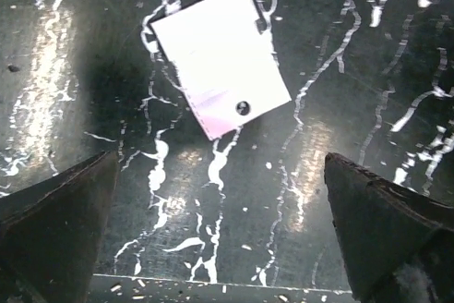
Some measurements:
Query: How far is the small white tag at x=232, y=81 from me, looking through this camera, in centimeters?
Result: 19.4 cm
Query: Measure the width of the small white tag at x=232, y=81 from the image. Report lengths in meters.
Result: 0.050 m
